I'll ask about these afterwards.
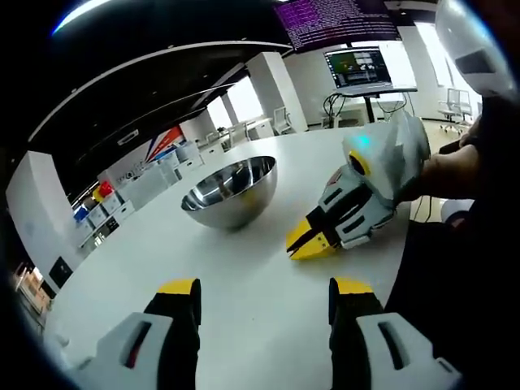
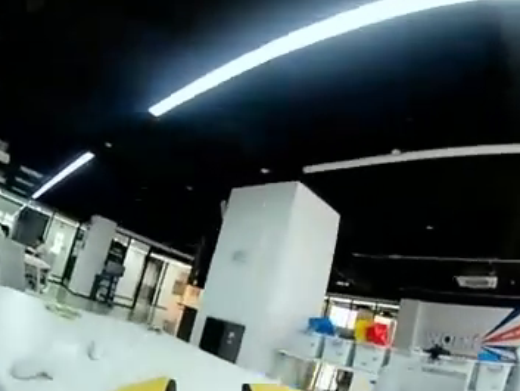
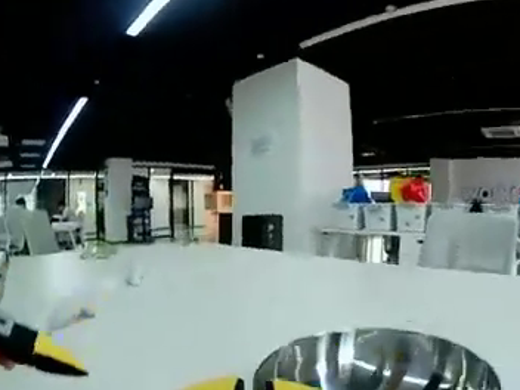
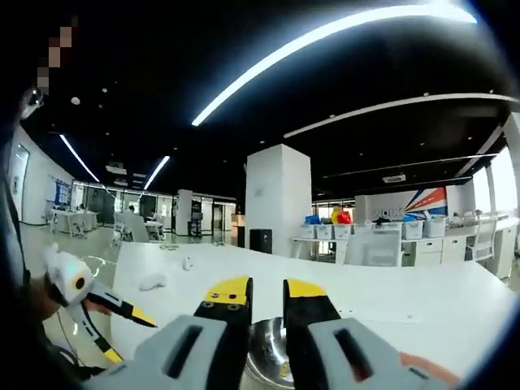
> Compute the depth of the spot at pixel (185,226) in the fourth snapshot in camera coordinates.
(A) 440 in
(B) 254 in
(B) 254 in
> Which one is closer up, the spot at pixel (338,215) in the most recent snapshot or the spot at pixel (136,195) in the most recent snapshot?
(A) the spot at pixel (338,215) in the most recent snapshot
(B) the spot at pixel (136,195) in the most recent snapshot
(A) the spot at pixel (338,215) in the most recent snapshot
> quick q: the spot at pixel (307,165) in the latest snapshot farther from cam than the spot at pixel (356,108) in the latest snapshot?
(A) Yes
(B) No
(A) Yes
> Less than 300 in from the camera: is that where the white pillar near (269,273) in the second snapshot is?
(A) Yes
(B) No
(A) Yes
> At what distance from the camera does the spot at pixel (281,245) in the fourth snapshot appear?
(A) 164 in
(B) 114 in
(B) 114 in
